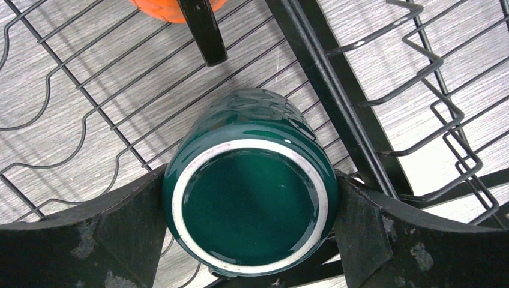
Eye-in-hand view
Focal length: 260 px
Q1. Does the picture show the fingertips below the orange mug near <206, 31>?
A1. Yes.

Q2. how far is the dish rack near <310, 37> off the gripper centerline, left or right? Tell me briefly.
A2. The side-to-side move that centers the gripper on the dish rack near <310, 37> is 2.1cm right.

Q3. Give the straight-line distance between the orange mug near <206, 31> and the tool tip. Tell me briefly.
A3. The gap between the jaw tips and the orange mug near <206, 31> is about 7.9cm.

